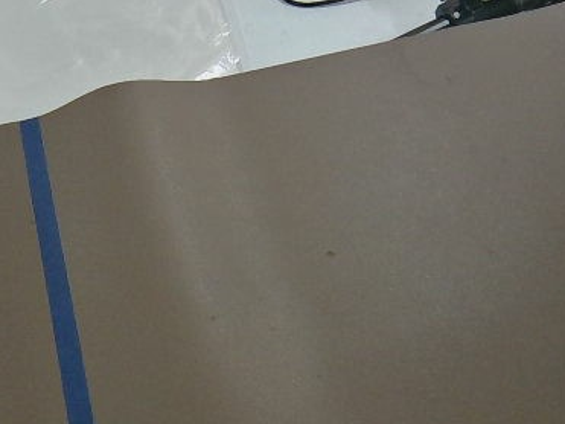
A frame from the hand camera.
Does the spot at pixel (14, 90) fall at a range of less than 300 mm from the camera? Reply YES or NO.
NO

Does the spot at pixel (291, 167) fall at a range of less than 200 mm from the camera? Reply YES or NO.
NO

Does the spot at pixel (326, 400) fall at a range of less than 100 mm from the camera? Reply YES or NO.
NO

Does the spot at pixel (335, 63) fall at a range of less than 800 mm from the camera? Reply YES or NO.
YES

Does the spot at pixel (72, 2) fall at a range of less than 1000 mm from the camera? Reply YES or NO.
YES

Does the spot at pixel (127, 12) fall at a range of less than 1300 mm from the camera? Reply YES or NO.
YES

